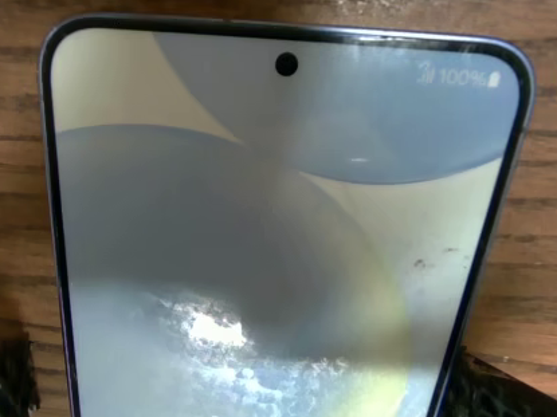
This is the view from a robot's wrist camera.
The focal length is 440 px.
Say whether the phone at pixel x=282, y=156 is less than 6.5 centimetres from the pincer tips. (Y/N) Y
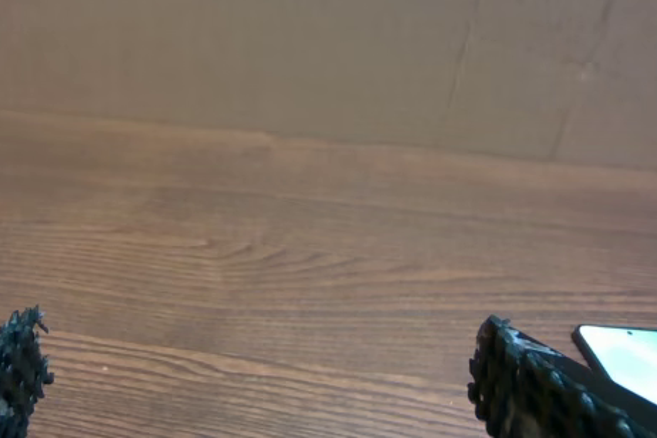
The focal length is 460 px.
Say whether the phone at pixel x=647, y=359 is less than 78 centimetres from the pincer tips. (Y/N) Y
